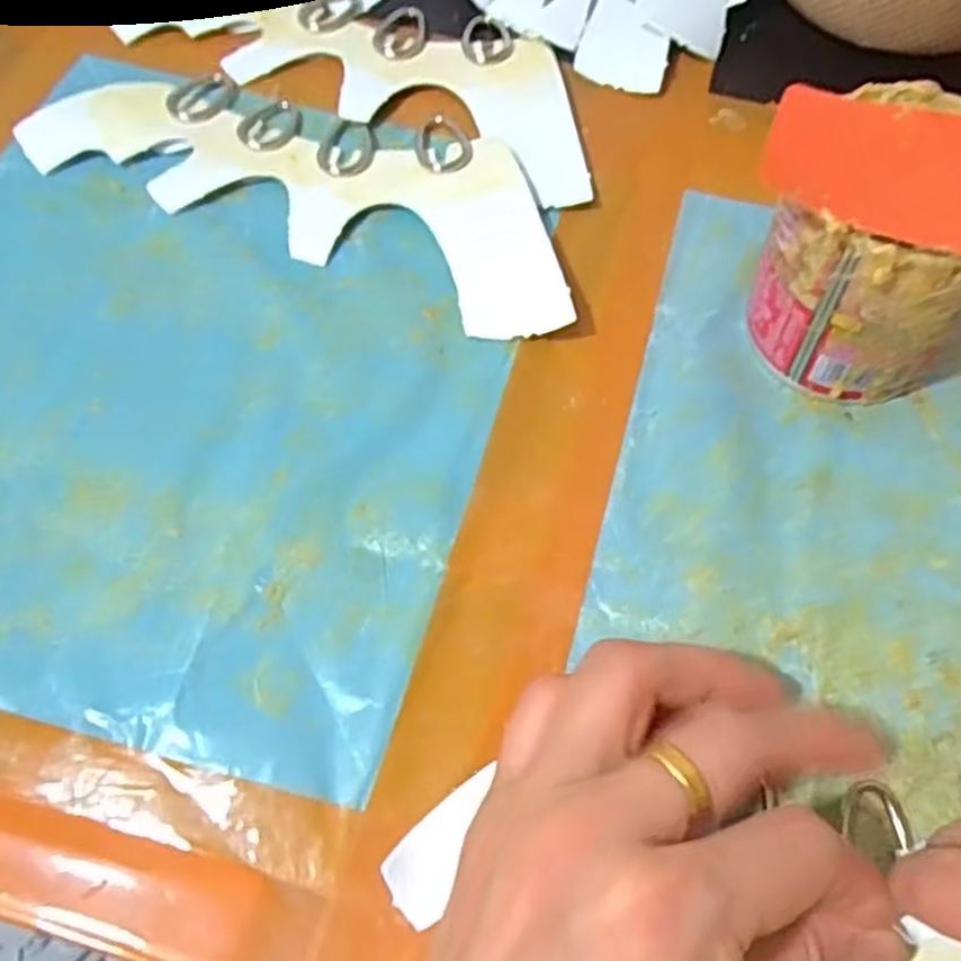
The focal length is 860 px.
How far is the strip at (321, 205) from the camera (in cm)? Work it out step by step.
Edge pixels: (32, 113), (575, 318)
Physical size ≈ 21.9 cm
Apparent size = sqrt((575 - 32)^2 + (318 - 113)^2) = 580 px
Depth = focal length * physical size / apparent size = 860 * 21.9 / 580 = 32.5 cm
